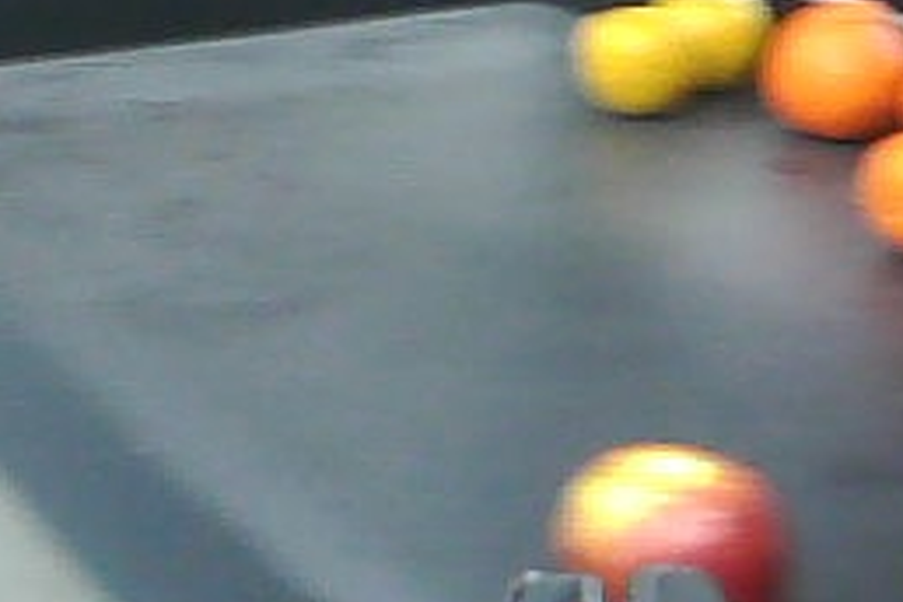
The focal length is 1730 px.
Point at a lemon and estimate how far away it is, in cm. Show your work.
Position in the image: (631, 47)
Edges: (572, 61), (691, 61)
Size in pixels = 691 − 572 = 119 px
Actual size ≈ 8.4 cm
Distance = focal length × actual size ÷ size in pixels = 1730 × 8.4 ÷ 119 = 122.1 cm
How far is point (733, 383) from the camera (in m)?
0.82
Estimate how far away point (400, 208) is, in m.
1.03
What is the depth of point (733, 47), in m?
1.27
